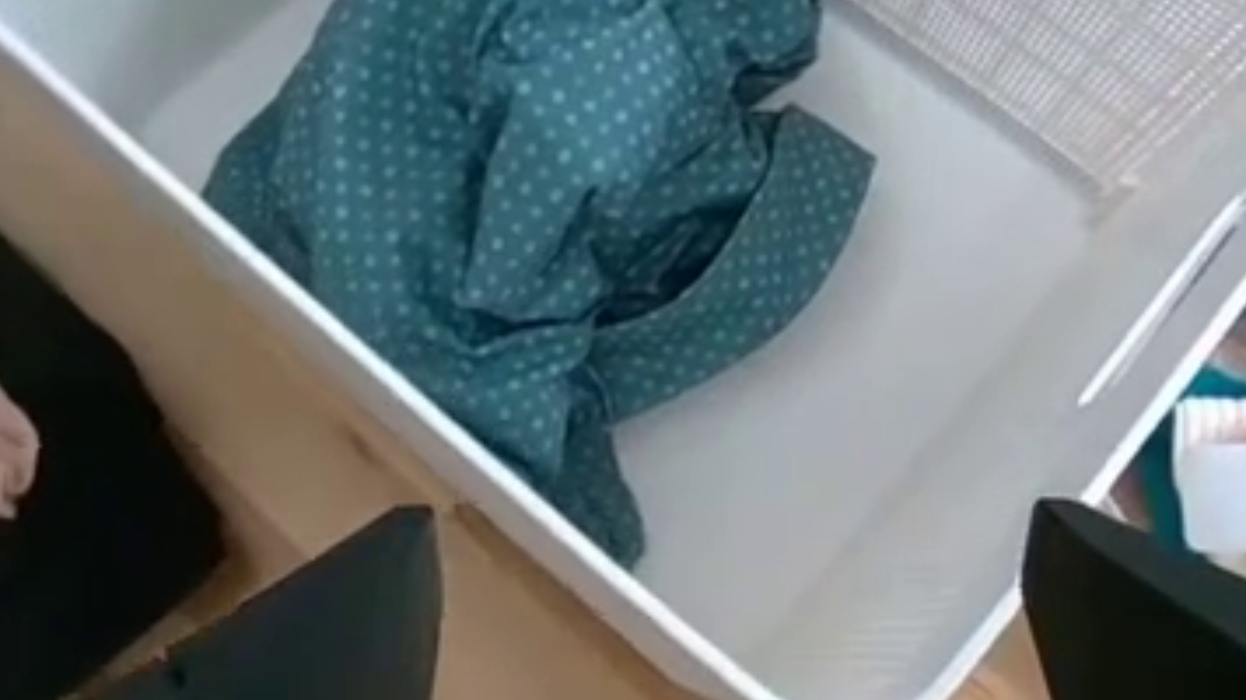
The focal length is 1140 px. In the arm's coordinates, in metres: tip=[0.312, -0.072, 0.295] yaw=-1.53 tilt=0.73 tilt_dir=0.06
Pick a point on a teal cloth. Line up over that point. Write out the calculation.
Teal cloth: at (537, 124)
Going straight down, the gripper lands at: (716, 653)
Gap right in the picture ≈ -0.046 m
Gap up in the picture ≈ 0.160 m
Picture right, in the arm's axes = (cos(yaw), sin(yaw)) = (cos(-1.53), sin(-1.53)) = (0.041, -0.999)
Picture up, in the arm's axes = (-sin(yaw), cos(yaw)) = (0.999, 0.041)
Move = gap right × picture right + gap up × picture up = -0.046 × (0.041, -0.999) + 0.160 × (0.999, 0.041) = (0.158, 0.053) m
Target = tip + move = (0.312, -0.072) + (0.158, 0.053) = (0.470, -0.019) m
Distance to move = √(0.158² + 0.053²) = 0.167 m
Lined up to begin with (within 0.02 m)? 0.167 ≥ 0.02, so no
